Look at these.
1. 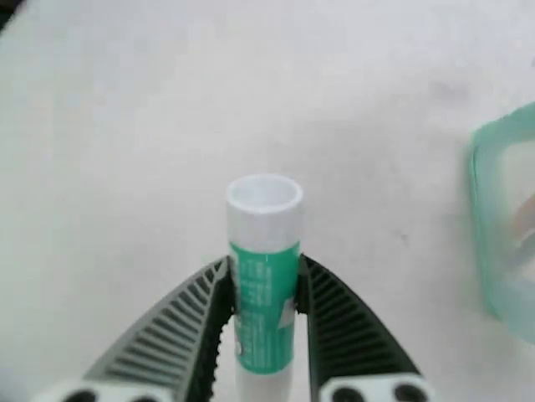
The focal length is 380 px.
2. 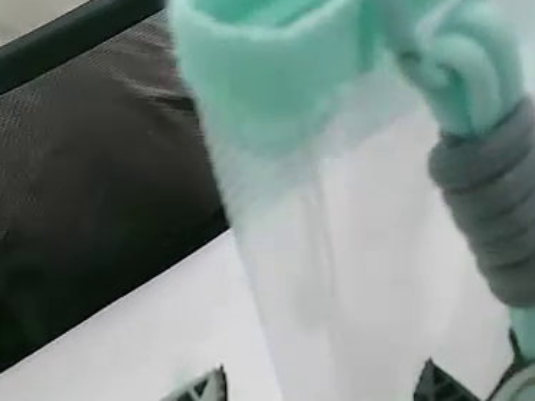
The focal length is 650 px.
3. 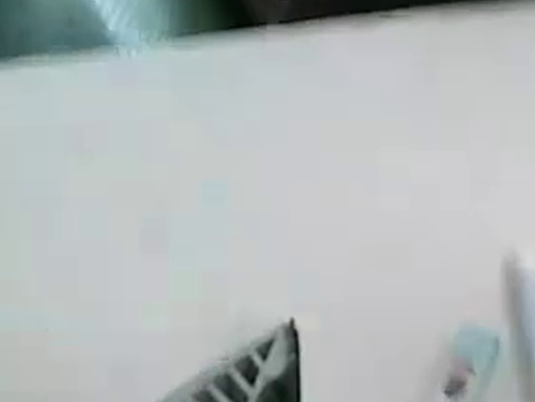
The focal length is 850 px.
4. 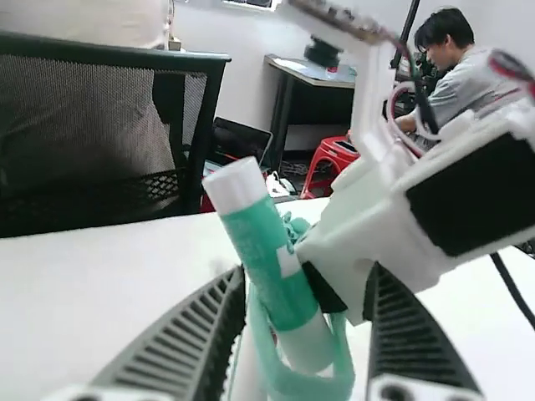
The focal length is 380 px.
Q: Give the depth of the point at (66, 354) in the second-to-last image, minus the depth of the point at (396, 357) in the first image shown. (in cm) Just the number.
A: 34.7
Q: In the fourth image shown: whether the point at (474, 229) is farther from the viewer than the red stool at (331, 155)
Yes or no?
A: No
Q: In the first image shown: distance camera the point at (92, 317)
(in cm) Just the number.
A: 35.3
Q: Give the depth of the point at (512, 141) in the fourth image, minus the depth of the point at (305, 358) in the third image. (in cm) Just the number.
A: -26.7
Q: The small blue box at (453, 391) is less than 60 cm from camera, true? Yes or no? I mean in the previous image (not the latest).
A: Yes
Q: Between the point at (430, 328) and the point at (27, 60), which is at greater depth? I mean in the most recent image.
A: point at (27, 60)
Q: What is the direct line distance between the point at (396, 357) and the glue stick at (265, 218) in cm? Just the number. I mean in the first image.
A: 4.8
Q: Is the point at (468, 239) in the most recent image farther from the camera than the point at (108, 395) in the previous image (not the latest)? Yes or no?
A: No
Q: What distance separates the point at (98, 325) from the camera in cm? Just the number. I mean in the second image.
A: 45.0
